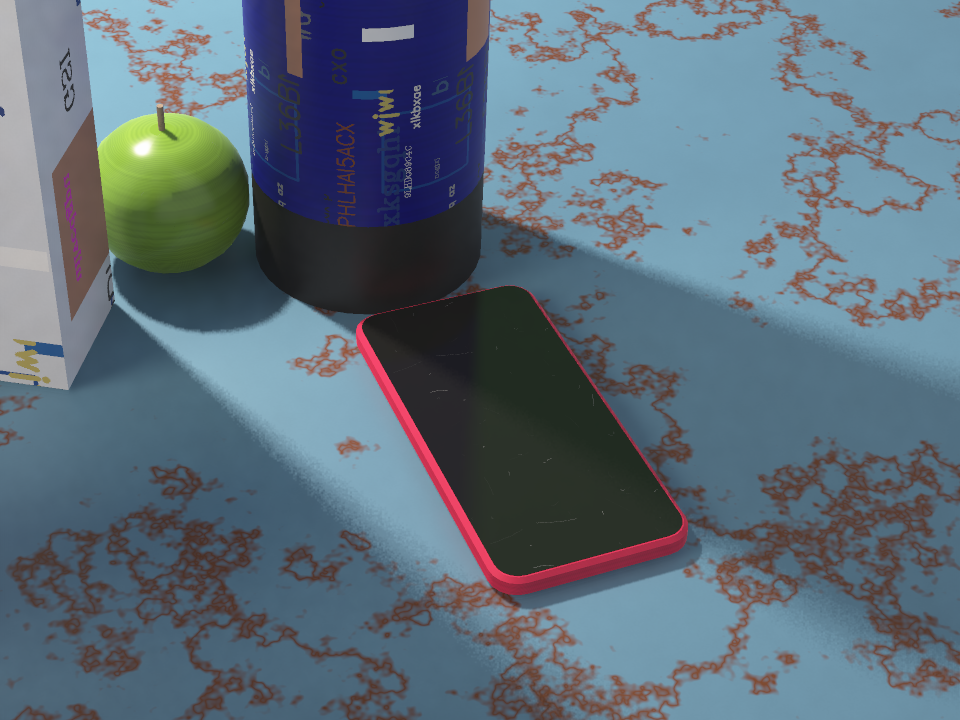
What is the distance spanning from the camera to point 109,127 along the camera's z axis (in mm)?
811

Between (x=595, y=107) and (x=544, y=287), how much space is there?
0.433ft

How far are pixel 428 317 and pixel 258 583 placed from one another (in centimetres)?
13.8

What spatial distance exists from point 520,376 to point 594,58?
0.24 metres

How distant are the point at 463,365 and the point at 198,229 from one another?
0.11m

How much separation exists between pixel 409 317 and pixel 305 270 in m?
0.04

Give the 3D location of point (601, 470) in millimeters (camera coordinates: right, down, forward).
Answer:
(41, 37, 644)

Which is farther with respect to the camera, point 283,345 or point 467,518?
point 283,345

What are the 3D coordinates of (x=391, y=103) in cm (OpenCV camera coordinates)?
(-3.0, -8.8, 66.1)

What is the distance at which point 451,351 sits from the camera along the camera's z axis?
2.264 feet

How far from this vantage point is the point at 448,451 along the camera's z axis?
649mm

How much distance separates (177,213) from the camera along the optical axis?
2.289 ft

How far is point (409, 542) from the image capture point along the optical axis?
0.63 metres

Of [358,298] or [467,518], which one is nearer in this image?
[467,518]

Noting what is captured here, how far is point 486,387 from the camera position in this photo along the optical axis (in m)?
0.68

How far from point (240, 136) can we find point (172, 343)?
139mm

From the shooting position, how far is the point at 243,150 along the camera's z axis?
0.80m

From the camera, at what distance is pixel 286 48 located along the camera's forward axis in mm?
655

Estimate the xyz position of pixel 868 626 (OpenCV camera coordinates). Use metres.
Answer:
(0.122, 0.084, 0.604)

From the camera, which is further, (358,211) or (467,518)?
(358,211)

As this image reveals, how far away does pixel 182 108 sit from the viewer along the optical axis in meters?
0.82
